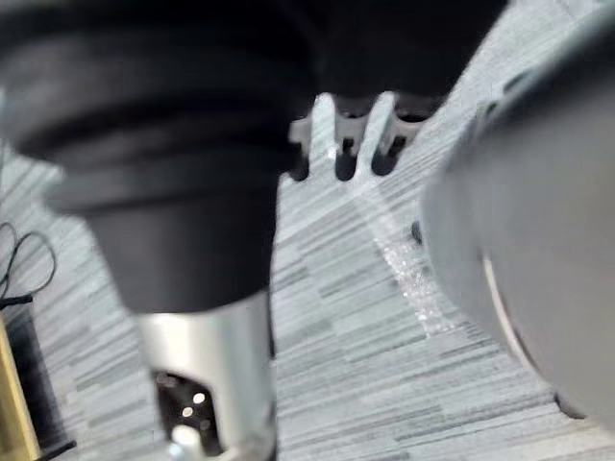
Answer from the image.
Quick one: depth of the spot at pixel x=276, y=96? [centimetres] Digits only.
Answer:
5.1
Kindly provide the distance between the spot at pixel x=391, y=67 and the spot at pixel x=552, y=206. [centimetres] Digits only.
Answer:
8.3
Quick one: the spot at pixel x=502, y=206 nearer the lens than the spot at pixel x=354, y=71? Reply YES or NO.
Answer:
NO
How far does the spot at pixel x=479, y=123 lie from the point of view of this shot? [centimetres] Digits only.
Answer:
17.7
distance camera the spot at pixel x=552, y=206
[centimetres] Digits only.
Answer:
10.5
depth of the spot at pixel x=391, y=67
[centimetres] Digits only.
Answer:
7.0
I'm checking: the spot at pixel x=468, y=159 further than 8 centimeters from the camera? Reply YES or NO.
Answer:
YES
